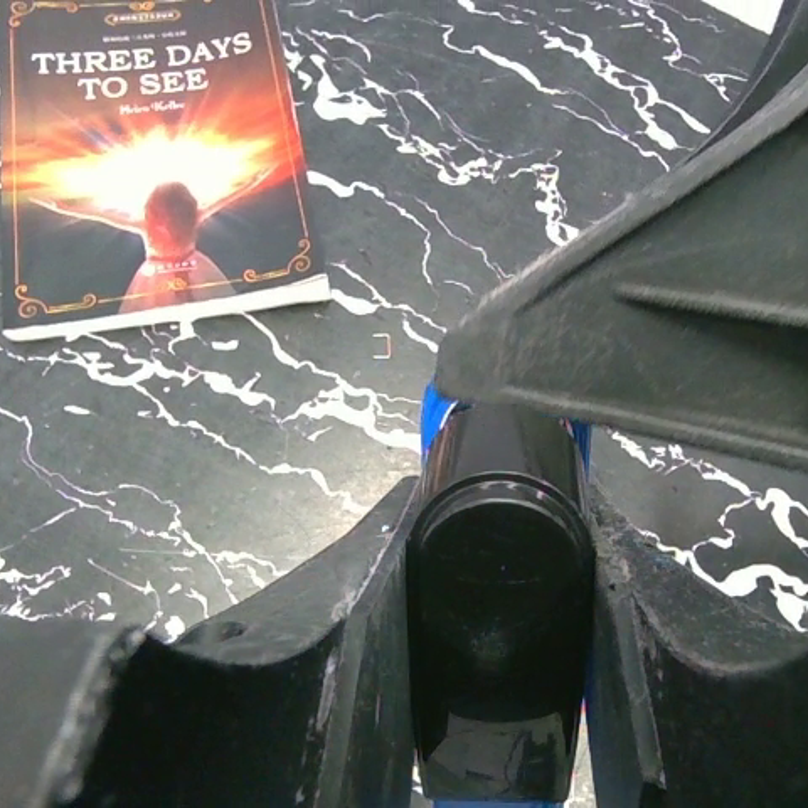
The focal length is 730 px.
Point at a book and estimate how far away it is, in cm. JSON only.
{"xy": [150, 142], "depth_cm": 36.9}
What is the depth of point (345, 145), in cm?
40.5
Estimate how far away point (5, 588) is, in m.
0.288
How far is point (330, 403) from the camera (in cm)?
34.4
